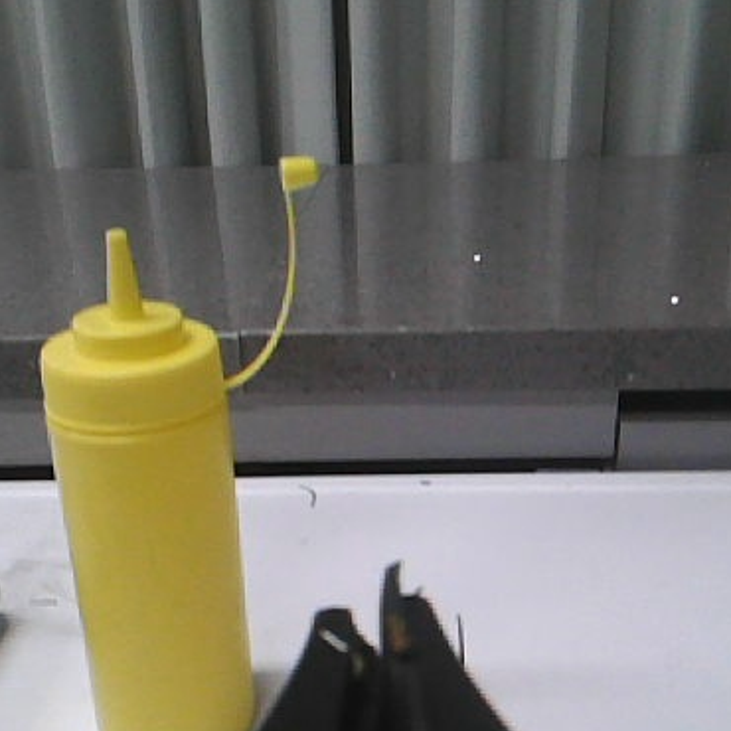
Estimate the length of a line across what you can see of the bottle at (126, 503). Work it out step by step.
Real size ≈ 6.0 cm
Endpoints: (64, 512), (234, 490)
Size in pixels = sqrt((234 - 64)^2 + (512 - 490)^2) = 171 px
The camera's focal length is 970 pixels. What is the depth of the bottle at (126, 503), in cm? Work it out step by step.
Distance = focal length * real size / size in pixels = 970 * 6.0 / 171 = 34.0 cm
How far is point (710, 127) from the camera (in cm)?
114.6
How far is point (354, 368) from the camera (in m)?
0.573
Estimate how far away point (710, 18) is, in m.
1.084
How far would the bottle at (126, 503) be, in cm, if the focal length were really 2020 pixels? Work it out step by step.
Distance = focal length * real size / size in pixels = 2020 * 6.0 / 171 = 70.9 cm
